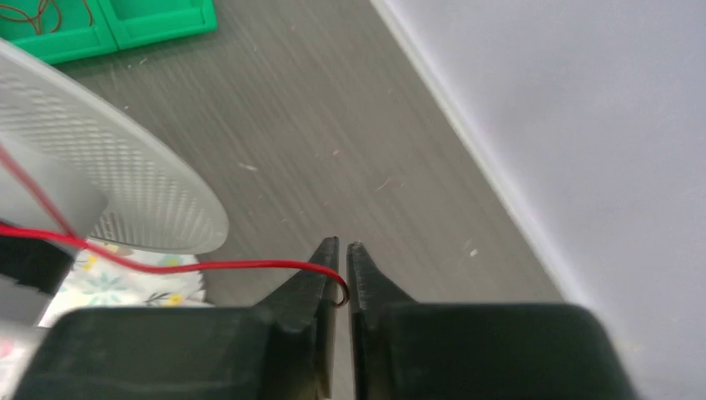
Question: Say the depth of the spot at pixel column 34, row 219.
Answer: 135 mm

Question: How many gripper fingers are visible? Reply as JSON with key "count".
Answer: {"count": 2}

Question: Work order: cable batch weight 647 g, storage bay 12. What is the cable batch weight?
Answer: The cable batch weight is 647 g.

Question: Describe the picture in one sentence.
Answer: A dark gripper holds a thin red wire above a grey surface, with a green tray, a pale perforated object and some floral-patterned material at the left.

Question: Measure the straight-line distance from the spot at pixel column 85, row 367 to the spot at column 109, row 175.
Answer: 133 mm

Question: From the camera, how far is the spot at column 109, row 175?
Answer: 141 mm

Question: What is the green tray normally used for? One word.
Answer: Storage

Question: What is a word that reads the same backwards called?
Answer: A palindrome

